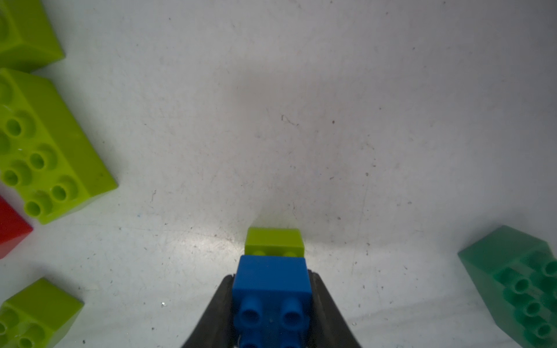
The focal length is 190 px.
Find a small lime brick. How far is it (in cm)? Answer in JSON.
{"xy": [273, 241], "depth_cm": 10.4}
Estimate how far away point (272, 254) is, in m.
0.100
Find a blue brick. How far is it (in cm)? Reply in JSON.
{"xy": [271, 286], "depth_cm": 7.8}
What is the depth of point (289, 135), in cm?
10.9
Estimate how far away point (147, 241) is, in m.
0.121
